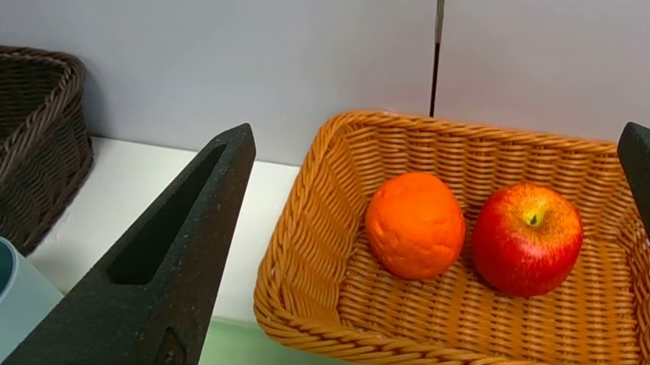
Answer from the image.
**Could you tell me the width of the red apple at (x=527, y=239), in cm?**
Looks like 7.1 cm.

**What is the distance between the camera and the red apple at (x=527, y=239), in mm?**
That's 320 mm.

